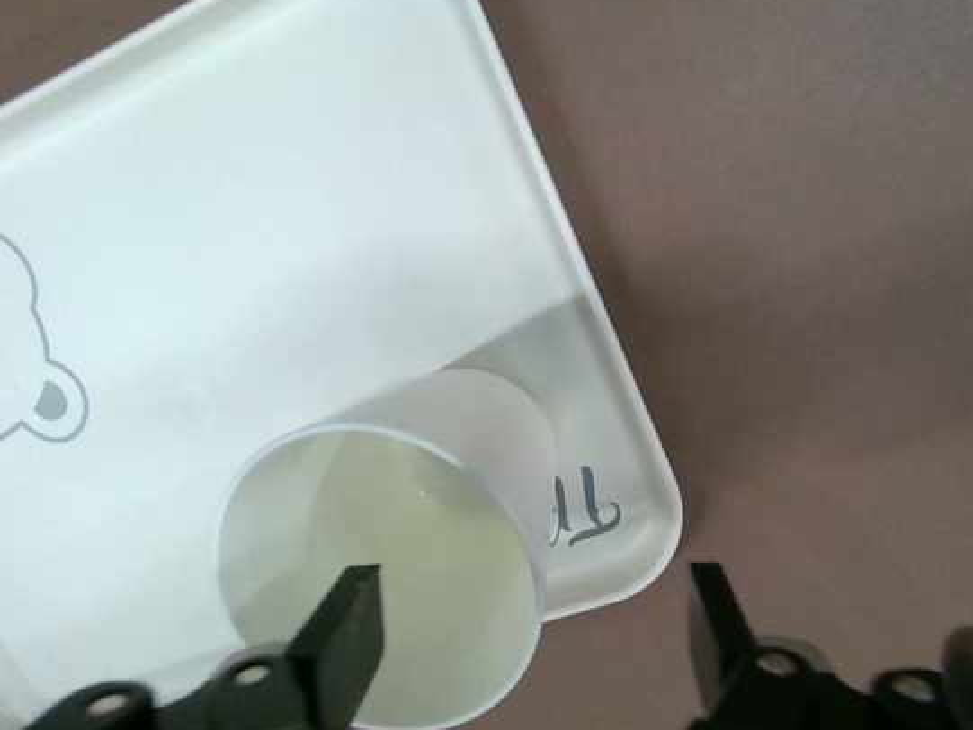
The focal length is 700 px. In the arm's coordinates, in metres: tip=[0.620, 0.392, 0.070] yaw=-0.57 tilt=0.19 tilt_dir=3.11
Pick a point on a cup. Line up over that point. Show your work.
Cup: pixel (425, 480)
Going straight down, the gripper lands at: (533, 588)
Error right in the image: about -0.050 m
Error up in the image: about -0.001 m
Image right, in the arm's axes = (cos(yaw), sin(yaw)) = (cos(-0.57), sin(-0.57)) = (0.842, -0.540)
Image up, in the arm's axes = (-sin(yaw), cos(yaw)) = (0.540, 0.842)
Move = error right * image right + error up * image up = -0.050 * (0.842, -0.540) + (-0.001) * (0.540, 0.842) = (-0.043, 0.026) m
Target = tip + move = (0.620, 0.392) + (-0.043, 0.026) = (0.577, 0.418) m
Length of the move = sqrt((-0.043)^2 + 0.026^2) = 0.050 m
Lined up to begin with (within 0.02 m)? 0.050 >= 0.02, so no
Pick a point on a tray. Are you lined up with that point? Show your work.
Tray: pixel (281, 207)
Going straight down, the gripper lands at: (533, 588)
Error right in the image: about -0.093 m
Error up in the image: about 0.088 m
Image right, in the arm's axes = (cos(yaw), sin(yaw)) = (cos(-0.57), sin(-0.57)) = (0.842, -0.540)
Image up, in the arm's axes = (-sin(yaw), cos(yaw)) = (0.540, 0.842)
Move = error right * image right + error up * image up = -0.093 * (0.842, -0.540) + 0.088 * (0.540, 0.842) = (-0.031, 0.124) m
Target = tip + move = (0.620, 0.392) + (-0.031, 0.124) = (0.589, 0.516) m
Length of the move = sqrt((-0.031)^2 + 0.124^2) = 0.128 m
Lined up (within 0.02 m)? 0.128 >= 0.02, so no
